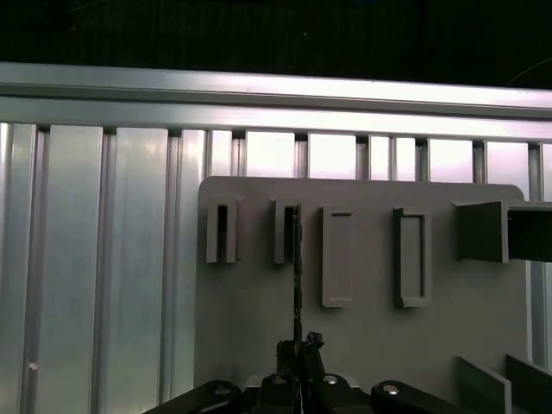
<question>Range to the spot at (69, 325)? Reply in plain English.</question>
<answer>Maybe 20.0 cm.</answer>
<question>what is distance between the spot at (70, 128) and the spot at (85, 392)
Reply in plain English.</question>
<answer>Around 15.9 cm, point to point.</answer>
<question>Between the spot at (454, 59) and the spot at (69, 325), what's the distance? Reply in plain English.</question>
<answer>Around 126.0 cm, point to point.</answer>
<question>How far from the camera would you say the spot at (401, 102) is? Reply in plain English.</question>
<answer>The spot at (401, 102) sits about 22.0 cm away.</answer>
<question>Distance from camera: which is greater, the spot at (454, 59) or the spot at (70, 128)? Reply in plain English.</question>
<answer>the spot at (454, 59)</answer>
